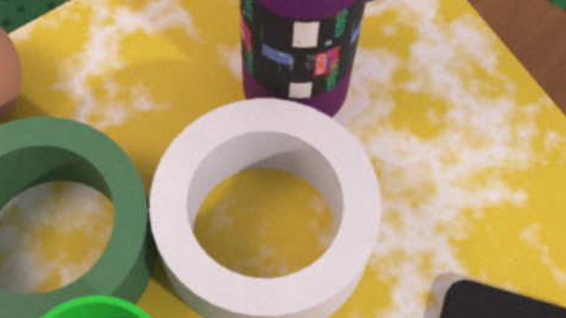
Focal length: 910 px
Could you estimate how far the surface at (458, 42) is from the camera?
A: 89.7cm
B: 53.0cm
-> B
What's the distance to the surface at (420, 80) from the camera position?
A: 73.6cm
B: 52.0cm
C: 36.7cm
-> B
The surface at (5, 302) is it farther from camera than the surface at (1, 215)?
A: No
B: Yes
-> A
I'd like to know the distance between the surface at (5, 302) and the surface at (458, 42).
A: 107.8cm
B: 55.9cm
C: 28.9cm
-> C
How far are the surface at (420, 80) and the surface at (1, 215) from each other?
A: 36.1cm
B: 24.3cm
-> B
What is the distance between the surface at (52, 282) and the surface at (169, 221), measured point to point?
A: 4.1cm
B: 16.6cm
C: 33.2cm
D: 8.3cm
-> D
Let me know the depth of the surface at (342, 80).
A: 95.6cm
B: 47.4cm
C: 135.8cm
D: 67.4cm
-> B
